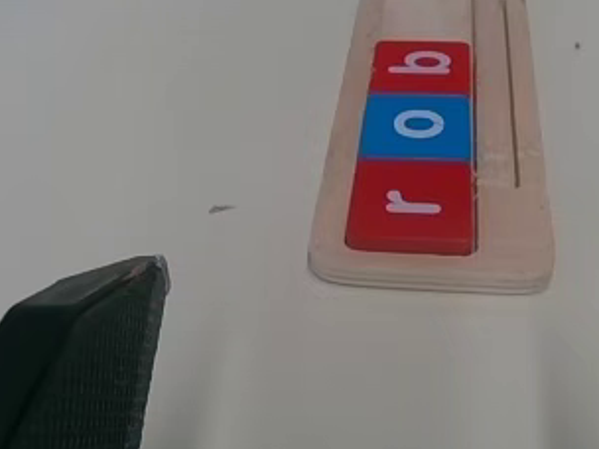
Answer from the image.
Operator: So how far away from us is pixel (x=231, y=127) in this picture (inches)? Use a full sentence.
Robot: From the lens, pixel (x=231, y=127) is about 11.1 inches away.
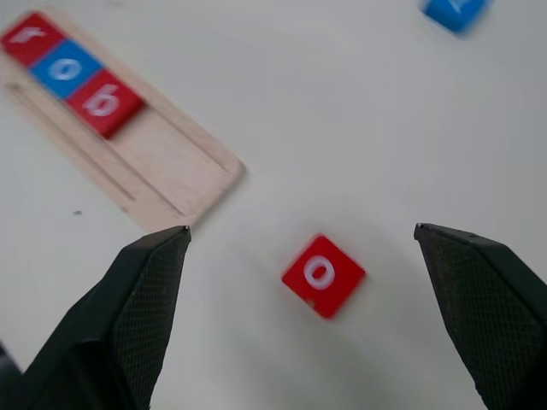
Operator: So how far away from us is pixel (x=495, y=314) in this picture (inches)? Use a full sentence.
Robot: From the lens, pixel (x=495, y=314) is about 2.7 inches away.
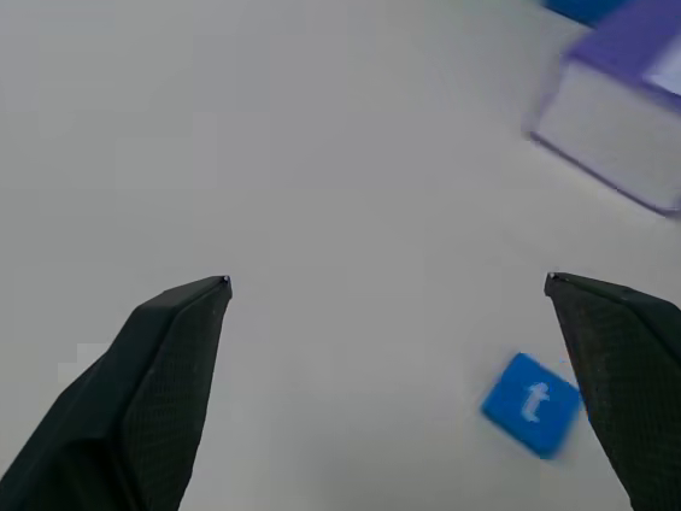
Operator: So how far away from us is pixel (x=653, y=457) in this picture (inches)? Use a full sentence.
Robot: From the lens, pixel (x=653, y=457) is about 2.8 inches away.
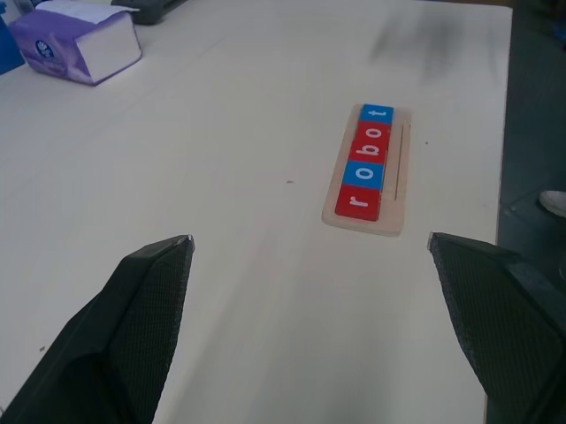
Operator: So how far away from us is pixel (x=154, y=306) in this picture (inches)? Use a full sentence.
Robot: From the lens, pixel (x=154, y=306) is about 2.9 inches away.
